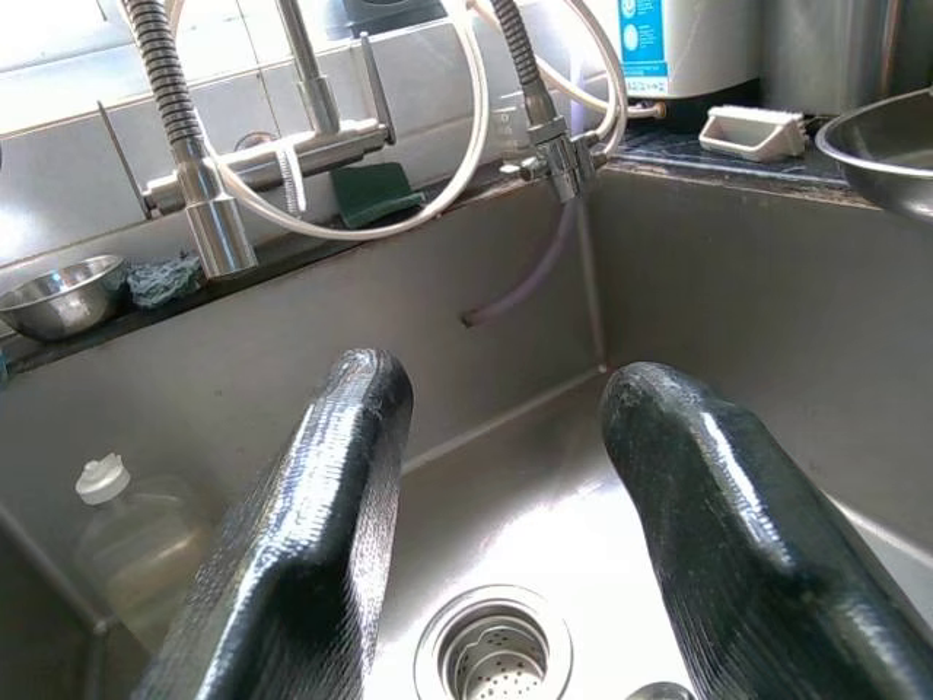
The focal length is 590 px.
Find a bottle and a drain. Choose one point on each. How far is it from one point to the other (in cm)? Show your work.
Bottle: at (147, 535), depth ≈ 39.8 cm
Drain: at (493, 645), depth ≈ 41.3 cm
Offset in the image plane ≈ 25.1 cm
Depth offset = 41.3 - 39.8 = 1.5 cm
Total distance = √(offset in the image plane² + depth offset²) = √(25.1² + 1.5²) = 25.1 cm
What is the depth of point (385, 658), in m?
0.415
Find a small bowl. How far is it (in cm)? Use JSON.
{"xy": [76, 298], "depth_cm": 38.7}
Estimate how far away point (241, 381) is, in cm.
45.6
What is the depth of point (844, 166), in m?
0.271
